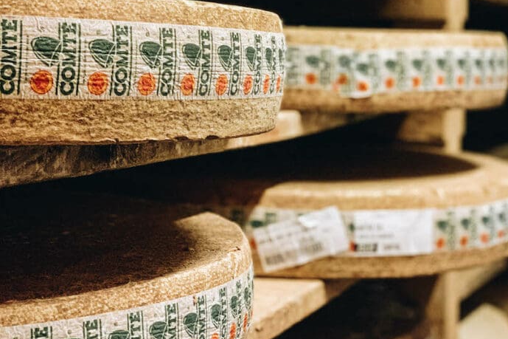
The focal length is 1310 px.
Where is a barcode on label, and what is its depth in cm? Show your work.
Location: (301, 238)
Edges: (257, 251), (345, 227)
Span in pixels = √((345 − 257)² + (251 − 227)²) = 91 px
Physical span ≈ 12.0 cm
Depth = focal length × physical span / span in pixels = 1310 × 12.0 / 91 = 172.7 cm
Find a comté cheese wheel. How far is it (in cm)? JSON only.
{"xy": [359, 194], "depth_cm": 175.2}
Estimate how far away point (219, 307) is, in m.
1.341
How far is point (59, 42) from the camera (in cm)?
119.8
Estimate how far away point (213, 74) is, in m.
1.311
